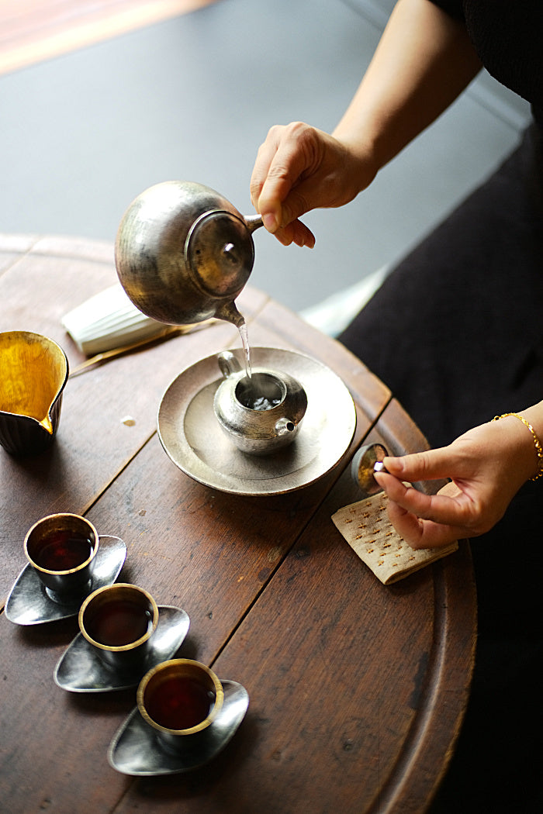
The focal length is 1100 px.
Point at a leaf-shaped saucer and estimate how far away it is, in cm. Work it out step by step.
Position in the image: (195, 747)
Opposite edges: (111, 763), (246, 712)
Apparent span = sqrt((246 - 111)^2 + (763 - 712)^2) = 144 px
True span: about 11.3 cm
Distance from the camera = focal length * true span / apparent span = 1100 * 11.3 / 144 = 86.3 cm
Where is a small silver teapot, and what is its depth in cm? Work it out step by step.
Position in the image: (185, 254)
Opposite edges: (152, 187), (239, 325)
Apparent span = sqrt((239 - 152)^2 + (325 - 187)^2) = 163 px
True span: about 13.4 cm
Distance from the camera = focal length * true span / apparent span = 1100 * 13.4 / 163 = 90.4 cm
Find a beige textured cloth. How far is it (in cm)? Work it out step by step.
Position in the image: (382, 539)
Opposite edges: (339, 510), (422, 567)
Apparent span = sqrt((422 - 339)^2 + (567 - 510)^2) = 101 px
True span: about 9.0 cm
Distance from the camera = focal length * true span / apparent span = 1100 * 9.0 / 101 = 98.0 cm
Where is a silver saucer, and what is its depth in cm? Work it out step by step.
Position in the image: (241, 468)
Opposite edges: (158, 430), (355, 422)
Apparent span = sqrt((355 - 158)^2 + (430 - 422)^2) = 197 px
True span: about 18.7 cm
Distance from the camera = focal length * true span / apparent span = 1100 * 18.7 / 197 = 104.4 cm
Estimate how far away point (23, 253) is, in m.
1.20
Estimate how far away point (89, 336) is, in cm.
110.0
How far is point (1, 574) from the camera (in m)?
0.95
